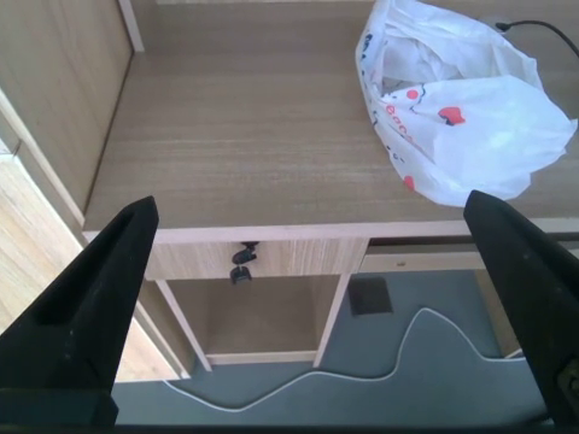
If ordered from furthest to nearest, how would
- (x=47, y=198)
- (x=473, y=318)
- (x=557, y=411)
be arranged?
1. (x=473, y=318)
2. (x=47, y=198)
3. (x=557, y=411)

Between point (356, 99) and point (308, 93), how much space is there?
0.066 meters

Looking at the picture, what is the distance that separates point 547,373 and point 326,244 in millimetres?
391

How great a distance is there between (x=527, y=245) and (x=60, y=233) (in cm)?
43.1

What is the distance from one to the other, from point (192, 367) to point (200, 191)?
66.7 centimetres

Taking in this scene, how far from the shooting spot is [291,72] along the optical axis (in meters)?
0.580

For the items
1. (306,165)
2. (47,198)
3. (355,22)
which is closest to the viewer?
(47,198)

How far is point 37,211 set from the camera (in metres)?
0.380

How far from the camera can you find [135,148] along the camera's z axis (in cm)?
47.7

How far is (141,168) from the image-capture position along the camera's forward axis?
0.460 m

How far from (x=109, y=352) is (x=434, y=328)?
3.712ft

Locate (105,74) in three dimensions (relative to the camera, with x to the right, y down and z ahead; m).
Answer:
(-0.230, -0.178, 0.493)

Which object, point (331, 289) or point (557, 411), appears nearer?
point (557, 411)

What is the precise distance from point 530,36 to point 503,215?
719mm

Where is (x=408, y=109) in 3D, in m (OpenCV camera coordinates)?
(0.122, -0.110, 0.416)

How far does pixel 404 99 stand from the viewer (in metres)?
0.416

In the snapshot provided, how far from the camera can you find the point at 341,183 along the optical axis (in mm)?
461

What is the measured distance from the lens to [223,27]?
2.119 feet

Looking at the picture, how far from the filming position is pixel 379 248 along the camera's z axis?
1.720 ft

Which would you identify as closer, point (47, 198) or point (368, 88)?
point (47, 198)

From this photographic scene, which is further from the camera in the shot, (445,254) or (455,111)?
(445,254)

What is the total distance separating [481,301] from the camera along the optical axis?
1.148m

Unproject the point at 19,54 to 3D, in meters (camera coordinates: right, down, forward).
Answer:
(-0.219, -0.132, 0.317)
